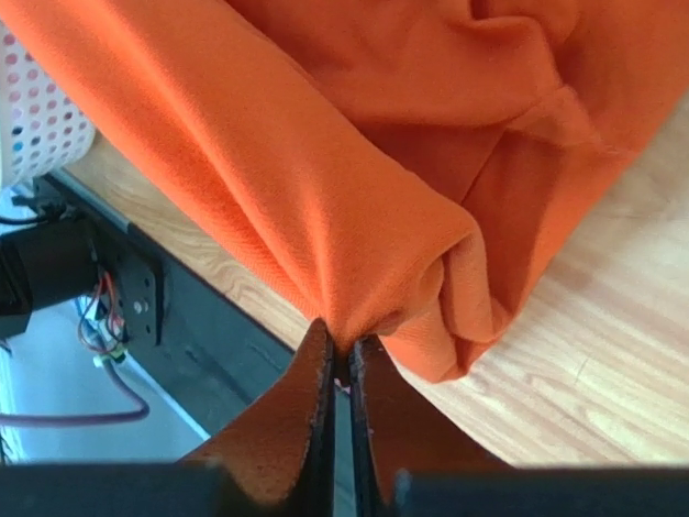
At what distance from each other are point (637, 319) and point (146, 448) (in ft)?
1.55

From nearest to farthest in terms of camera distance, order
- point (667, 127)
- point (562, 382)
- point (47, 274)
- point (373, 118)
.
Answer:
point (667, 127), point (373, 118), point (562, 382), point (47, 274)

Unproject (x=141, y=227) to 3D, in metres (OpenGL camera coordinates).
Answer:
(-0.145, 0.023, -0.509)

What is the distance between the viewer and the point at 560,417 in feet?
0.93

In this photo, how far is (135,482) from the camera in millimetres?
33

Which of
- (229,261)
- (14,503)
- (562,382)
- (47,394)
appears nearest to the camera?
(14,503)

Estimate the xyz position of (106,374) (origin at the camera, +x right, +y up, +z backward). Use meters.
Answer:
(-0.210, -0.102, -0.629)

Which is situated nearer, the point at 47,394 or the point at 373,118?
the point at 373,118

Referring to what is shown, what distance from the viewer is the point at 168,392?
0.54 metres

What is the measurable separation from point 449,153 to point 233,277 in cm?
21.1

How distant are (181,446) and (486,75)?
417mm

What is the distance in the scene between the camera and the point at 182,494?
0.03m

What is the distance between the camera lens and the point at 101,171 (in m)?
0.53

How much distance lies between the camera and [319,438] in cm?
8.5

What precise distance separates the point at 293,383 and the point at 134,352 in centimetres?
49.1

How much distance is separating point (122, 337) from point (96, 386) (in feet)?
0.39

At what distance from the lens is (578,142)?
8.90 inches

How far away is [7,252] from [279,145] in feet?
1.37

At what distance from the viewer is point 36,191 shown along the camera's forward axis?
2.005 ft

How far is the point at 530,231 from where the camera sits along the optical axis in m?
0.25

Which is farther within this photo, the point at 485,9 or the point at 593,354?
the point at 593,354

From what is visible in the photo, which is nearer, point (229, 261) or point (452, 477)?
point (452, 477)

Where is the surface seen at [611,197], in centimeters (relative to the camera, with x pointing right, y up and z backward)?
(9.2, 2.1, -24.1)
